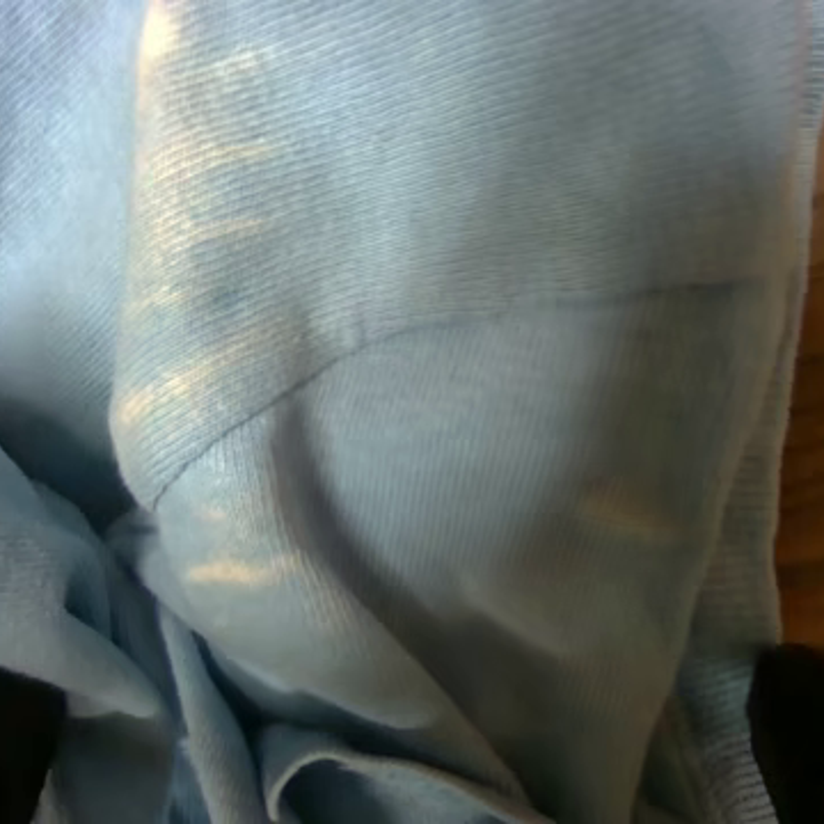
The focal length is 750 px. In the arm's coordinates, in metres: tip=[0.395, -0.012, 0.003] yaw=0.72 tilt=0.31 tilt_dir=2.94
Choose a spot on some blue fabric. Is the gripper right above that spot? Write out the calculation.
Blue fabric: pixel (280, 445)
Where the gripper would land: (401, 681)
Error right in the image ≈ -0.010 m
Error up in the image ≈ 0.034 m
Image right, in the arm's axes = (cos(yaw), sin(yaw)) = (cos(0.72), sin(0.72)) = (0.752, 0.659)
Image up, in the arm's axes = (-sin(yaw), cos(yaw)) = (-0.659, 0.752)
Move = error right * image right + error up * image up = -0.010 * (0.752, 0.659) + 0.034 * (-0.659, 0.752) = (-0.030, 0.019) m
Target = tip + move = (0.395, -0.012) + (-0.030, 0.019) = (0.365, 0.007) m
Length of the move = sqrt((-0.030)^2 + 0.019^2) = 0.036 m
Lined up (within 0.02 m)? 0.036 >= 0.02, so no
